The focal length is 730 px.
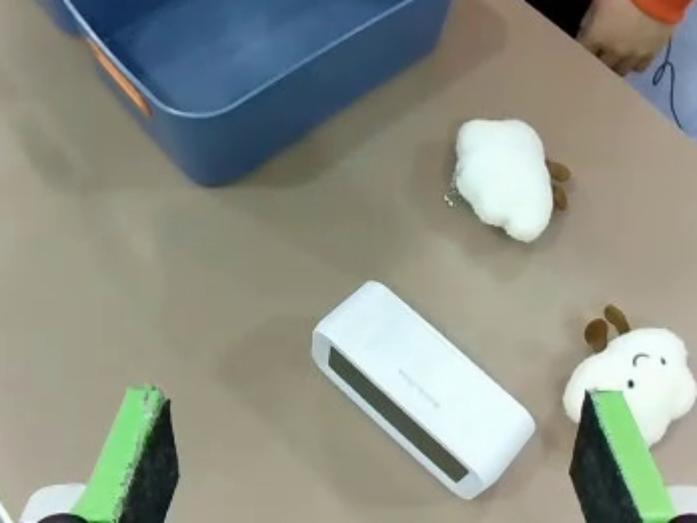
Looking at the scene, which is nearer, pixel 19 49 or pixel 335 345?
pixel 335 345

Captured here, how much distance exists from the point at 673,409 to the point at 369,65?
1.073 feet

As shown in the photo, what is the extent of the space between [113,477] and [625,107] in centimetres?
57.8

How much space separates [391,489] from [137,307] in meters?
0.21

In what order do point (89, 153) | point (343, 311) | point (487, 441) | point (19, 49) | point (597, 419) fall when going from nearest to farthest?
point (597, 419), point (487, 441), point (343, 311), point (89, 153), point (19, 49)

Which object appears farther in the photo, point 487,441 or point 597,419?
point 487,441

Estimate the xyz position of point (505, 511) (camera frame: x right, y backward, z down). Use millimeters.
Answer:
(98, -434, 159)

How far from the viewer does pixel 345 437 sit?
0.45m

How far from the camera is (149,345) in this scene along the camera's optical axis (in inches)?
18.52

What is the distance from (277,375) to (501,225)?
0.18 metres

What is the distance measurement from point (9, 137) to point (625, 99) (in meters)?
0.52

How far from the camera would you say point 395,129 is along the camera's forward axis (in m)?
0.56

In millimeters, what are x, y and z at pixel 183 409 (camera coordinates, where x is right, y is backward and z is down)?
(-106, -453, 96)

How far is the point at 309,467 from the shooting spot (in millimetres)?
441

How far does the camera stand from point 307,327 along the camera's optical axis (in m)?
0.48

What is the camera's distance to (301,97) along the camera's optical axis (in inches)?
19.53

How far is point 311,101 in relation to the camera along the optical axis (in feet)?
1.67

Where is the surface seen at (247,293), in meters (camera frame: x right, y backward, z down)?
(-0.069, -0.491, 0.022)

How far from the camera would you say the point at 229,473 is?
43.7 centimetres

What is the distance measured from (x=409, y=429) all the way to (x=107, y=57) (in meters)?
0.32

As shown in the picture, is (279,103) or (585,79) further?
(585,79)

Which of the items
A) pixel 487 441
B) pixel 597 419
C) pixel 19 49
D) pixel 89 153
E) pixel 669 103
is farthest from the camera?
pixel 669 103

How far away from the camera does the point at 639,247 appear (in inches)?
20.67
